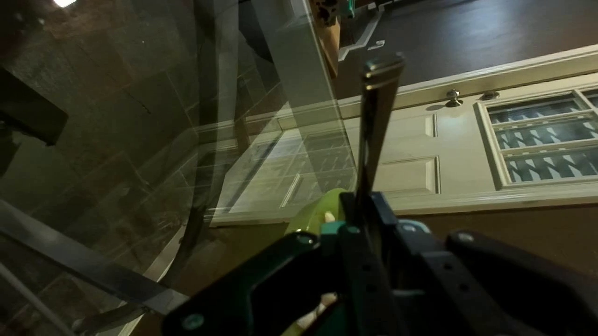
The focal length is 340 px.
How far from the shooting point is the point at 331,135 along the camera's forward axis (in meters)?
0.290

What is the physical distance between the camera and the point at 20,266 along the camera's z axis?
0.686 meters

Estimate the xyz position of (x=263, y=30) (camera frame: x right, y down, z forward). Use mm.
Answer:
(-23, -85, 207)

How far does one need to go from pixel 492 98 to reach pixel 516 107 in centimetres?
11.4

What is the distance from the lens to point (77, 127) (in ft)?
2.804

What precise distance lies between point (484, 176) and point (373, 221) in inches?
39.19

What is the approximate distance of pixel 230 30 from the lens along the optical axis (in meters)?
0.278

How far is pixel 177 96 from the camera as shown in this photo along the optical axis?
1165 mm

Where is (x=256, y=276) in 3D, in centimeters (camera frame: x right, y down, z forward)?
(-1.3, 3.1, 9.8)

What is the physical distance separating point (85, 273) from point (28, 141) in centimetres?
42.8

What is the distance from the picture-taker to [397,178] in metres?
1.111

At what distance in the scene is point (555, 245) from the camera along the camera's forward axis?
2.122 ft

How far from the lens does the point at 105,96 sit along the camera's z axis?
928mm

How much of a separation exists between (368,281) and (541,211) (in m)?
0.805

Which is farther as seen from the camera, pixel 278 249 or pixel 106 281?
pixel 106 281

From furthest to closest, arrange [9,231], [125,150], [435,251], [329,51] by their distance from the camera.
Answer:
[125,150]
[9,231]
[329,51]
[435,251]

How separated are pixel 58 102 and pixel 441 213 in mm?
947

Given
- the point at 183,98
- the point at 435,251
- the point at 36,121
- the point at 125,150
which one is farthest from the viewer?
the point at 183,98

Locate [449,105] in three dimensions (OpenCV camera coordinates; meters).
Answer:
(0.618, -0.273, 1.433)

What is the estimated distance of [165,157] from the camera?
110.0 cm

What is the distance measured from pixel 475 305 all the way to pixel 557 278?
0.037 m

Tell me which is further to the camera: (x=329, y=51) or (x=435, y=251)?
(x=329, y=51)

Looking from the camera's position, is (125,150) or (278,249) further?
(125,150)
